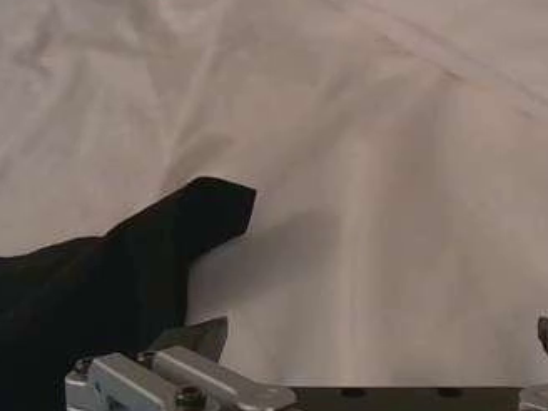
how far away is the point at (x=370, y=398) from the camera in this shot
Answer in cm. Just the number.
15.0
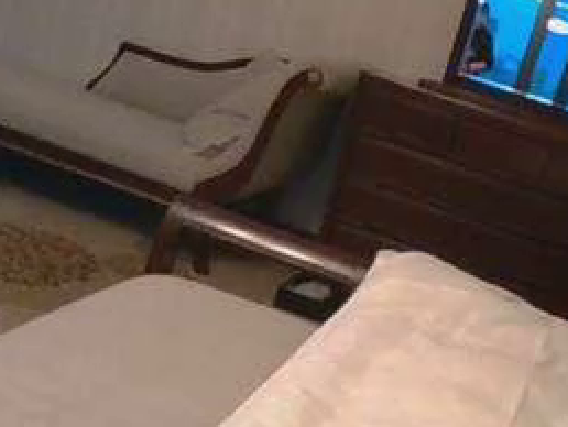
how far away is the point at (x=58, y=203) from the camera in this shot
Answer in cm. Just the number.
367.4
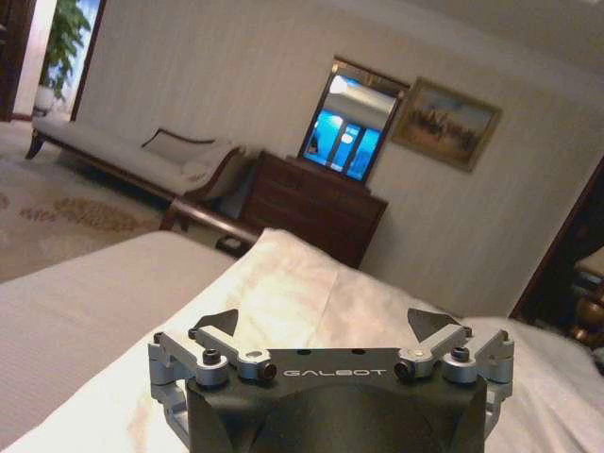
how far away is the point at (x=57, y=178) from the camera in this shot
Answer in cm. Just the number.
305.3
